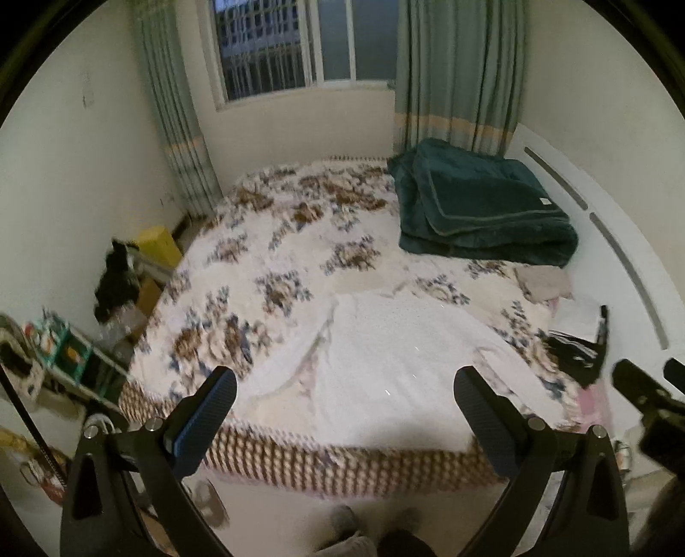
- How far is point column 236, row 187 from me, looking through this camera? Tell me briefly.
- 1.53 m.
- How far apart are point column 224, row 94 and point column 475, row 84 in real space, point to point? Tell me briefly.
- ~1.84 m
- Which is farther away in this picture, point column 157, row 231 or point column 475, row 84? Tell me briefly.
- Point column 157, row 231, it's more distant.
- is point column 389, row 121 further away than 2 m from cam
Yes or no?
- No
- what is distance of point column 364, row 254 to the camera
Tell me briefly.
- Its depth is about 1.04 m.
- How far off is point column 251, row 207 from whoever took this picture? Tell me briefly.
- Estimated at 1.33 m.
- What is the depth value of point column 224, row 94? Tell me briefly.
- 1.50 m from the camera.
